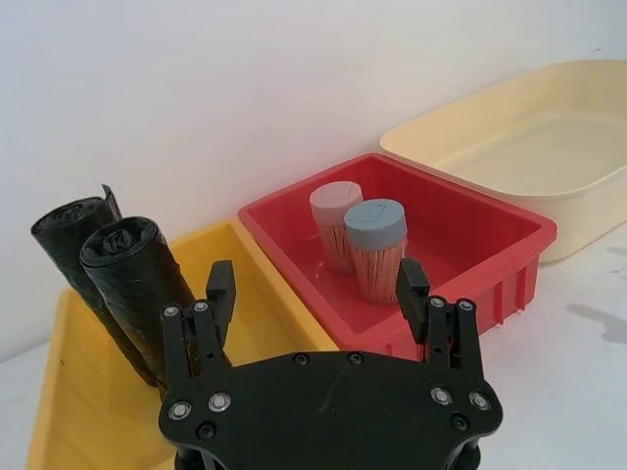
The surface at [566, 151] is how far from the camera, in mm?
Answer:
Around 526mm.
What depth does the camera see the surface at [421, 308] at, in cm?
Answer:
Estimated at 15.3cm.
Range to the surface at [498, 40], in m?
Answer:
0.566m.
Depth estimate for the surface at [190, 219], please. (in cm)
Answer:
43.0cm or so.
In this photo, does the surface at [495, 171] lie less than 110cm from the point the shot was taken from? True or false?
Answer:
True.
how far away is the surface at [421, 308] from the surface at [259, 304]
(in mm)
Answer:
Roughly 250mm in a straight line.
